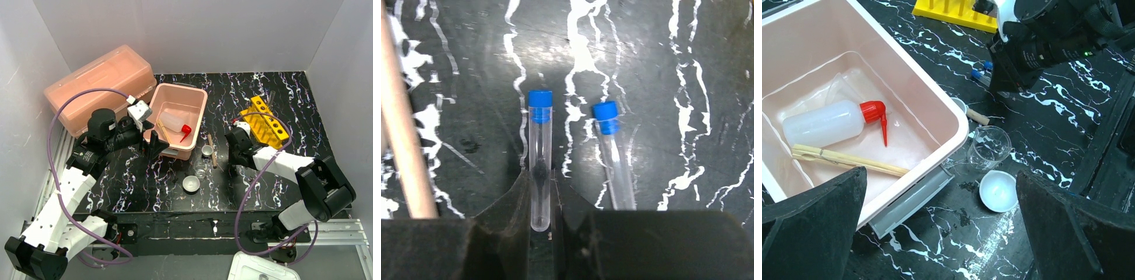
Q: Depth reading at pixel <745, 112>?
A: 156 mm
Q: Please determine whether pixel <741, 212> is closer to the camera than the blue-capped tube at <539, 145>.
A: no
Q: Estimate how far from the lens the worktop at <676, 87> is.
A: 150 mm
Q: Depth of pixel <538, 29> from the viewer?
A: 137 mm
Q: How far into the scene is pixel <485, 143>, counting from the camera?
A: 149 mm
